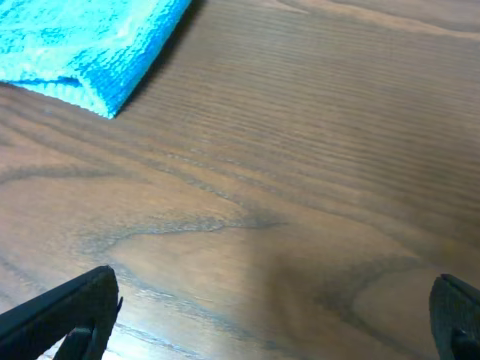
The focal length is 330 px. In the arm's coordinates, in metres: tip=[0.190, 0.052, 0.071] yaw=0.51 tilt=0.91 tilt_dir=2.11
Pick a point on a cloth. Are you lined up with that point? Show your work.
Cloth: at (72, 49)
Spot straight below the gripper: (277, 319)
Gap right in the image: about -0.140 m
Gap up in the image: about 0.164 m
Image right, in the arm's axes = (cos(yaw), sin(yaw)) = (cos(0.51), sin(0.51)) = (0.873, 0.488)
Image up, in the arm's axes = (-sin(yaw), cos(yaw)) = (-0.488, 0.873)
Move = gap right * image right + gap up * image up = -0.140 * (0.873, 0.488) + 0.164 * (-0.488, 0.873) = (-0.202, 0.075) m
Goal = tip + move = (0.190, 0.052) + (-0.202, 0.075) = (-0.012, 0.127) m
Length of the move = sqrt((-0.202)^2 + 0.075^2) = 0.215 m
Lined up (within 0.02 m)? 0.215 >= 0.02, so no
